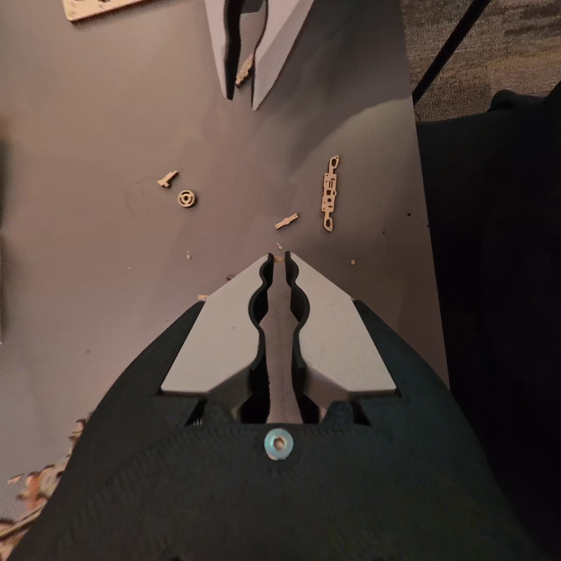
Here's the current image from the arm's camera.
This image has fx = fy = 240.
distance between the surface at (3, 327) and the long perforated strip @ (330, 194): 0.274 m
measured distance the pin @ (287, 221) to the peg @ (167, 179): 0.097 m
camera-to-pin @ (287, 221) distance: 0.176 m
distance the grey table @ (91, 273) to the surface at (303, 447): 0.208 m
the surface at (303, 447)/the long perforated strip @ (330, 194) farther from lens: the long perforated strip @ (330, 194)
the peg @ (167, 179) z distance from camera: 0.179 m
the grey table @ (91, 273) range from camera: 0.184 m
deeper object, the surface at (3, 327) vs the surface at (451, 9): the surface at (451, 9)
